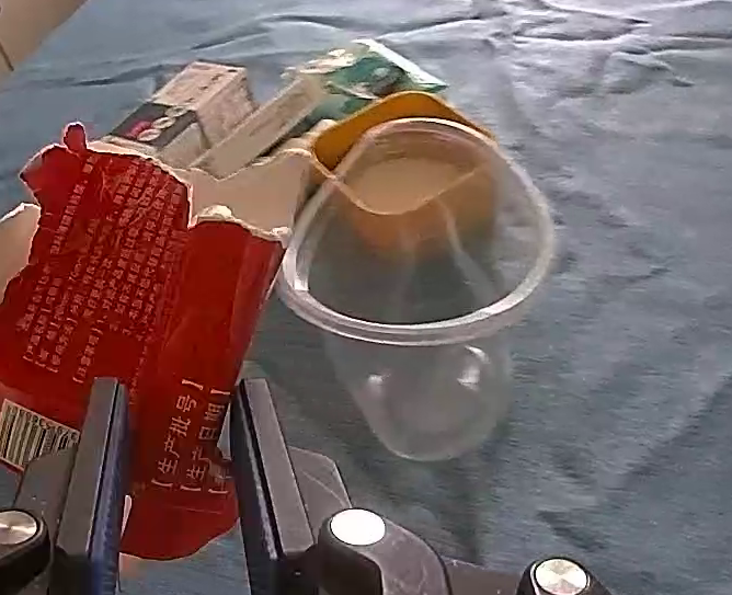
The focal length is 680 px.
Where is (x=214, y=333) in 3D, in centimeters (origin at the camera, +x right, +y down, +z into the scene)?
(-2.6, 0.6, 11.6)

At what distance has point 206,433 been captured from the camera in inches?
4.70

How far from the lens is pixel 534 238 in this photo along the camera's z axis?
0.852ft

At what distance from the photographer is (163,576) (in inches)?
7.39

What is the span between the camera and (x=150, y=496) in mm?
120

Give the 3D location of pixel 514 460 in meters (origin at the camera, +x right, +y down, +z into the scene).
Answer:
(0.048, 0.050, 0.202)

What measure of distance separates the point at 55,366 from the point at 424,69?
11.15 inches

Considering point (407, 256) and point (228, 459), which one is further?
point (407, 256)

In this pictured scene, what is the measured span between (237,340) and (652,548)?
13.9 centimetres

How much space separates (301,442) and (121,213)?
111mm

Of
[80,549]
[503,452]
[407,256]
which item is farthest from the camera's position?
[407,256]

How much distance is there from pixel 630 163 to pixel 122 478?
255mm

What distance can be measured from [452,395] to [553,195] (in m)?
0.10

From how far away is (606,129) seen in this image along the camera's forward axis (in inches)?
11.68

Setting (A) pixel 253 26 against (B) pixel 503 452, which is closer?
(B) pixel 503 452

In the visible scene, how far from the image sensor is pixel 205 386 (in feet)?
0.38

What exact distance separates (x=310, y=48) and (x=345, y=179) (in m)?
0.18

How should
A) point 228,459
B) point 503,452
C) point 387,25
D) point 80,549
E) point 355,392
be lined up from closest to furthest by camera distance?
1. point 80,549
2. point 228,459
3. point 503,452
4. point 355,392
5. point 387,25

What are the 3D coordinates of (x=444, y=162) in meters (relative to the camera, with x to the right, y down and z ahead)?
(0.032, -0.051, 0.259)

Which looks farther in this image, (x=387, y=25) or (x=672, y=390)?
(x=387, y=25)

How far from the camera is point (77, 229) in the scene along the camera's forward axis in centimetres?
13.0

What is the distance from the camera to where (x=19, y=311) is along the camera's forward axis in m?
0.12

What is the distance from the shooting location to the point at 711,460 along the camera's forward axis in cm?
18.8
